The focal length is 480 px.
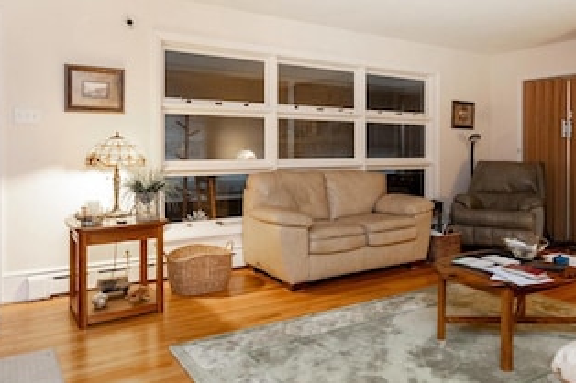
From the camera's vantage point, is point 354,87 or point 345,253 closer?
point 345,253

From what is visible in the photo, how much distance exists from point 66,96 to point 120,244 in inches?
48.1

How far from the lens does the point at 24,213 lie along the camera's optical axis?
3726 millimetres

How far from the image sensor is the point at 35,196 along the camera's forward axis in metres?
3.75

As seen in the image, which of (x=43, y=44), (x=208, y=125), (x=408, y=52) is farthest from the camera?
(x=408, y=52)

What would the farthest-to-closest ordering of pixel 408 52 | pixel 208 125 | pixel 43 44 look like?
pixel 408 52, pixel 208 125, pixel 43 44

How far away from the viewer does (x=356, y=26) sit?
4784mm

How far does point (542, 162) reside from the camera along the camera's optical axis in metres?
5.50

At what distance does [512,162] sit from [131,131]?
4.21 metres

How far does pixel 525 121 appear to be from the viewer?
18.7ft

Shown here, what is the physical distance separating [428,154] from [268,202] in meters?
2.43

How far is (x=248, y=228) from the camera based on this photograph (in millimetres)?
4320

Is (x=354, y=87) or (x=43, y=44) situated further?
(x=354, y=87)

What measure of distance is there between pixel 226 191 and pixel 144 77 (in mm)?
1231

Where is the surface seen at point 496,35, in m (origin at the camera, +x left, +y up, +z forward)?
(-2.33, 1.75, 4.96)

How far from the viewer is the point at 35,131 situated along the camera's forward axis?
12.1 feet

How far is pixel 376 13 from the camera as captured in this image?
430 centimetres

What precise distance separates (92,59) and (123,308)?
191cm

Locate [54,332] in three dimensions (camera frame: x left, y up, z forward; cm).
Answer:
(138, -83, 314)

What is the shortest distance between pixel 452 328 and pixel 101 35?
11.0ft

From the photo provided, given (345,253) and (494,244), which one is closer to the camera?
(345,253)

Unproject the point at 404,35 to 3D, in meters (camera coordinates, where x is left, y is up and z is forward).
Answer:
(-1.33, 1.76, 5.12)

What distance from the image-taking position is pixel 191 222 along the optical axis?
4.30 metres
